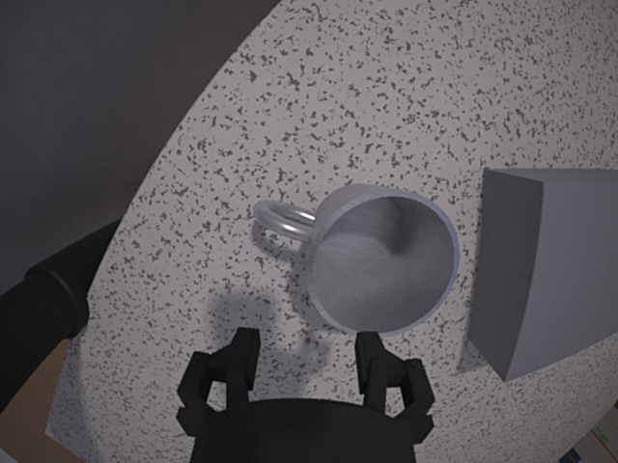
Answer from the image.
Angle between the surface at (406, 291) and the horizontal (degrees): 85
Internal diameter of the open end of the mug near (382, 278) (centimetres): 9
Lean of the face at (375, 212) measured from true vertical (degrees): 90
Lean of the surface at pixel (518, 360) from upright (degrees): 89
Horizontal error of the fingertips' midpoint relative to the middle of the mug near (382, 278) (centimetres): 5
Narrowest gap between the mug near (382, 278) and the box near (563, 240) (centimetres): 7
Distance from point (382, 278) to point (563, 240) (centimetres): 15
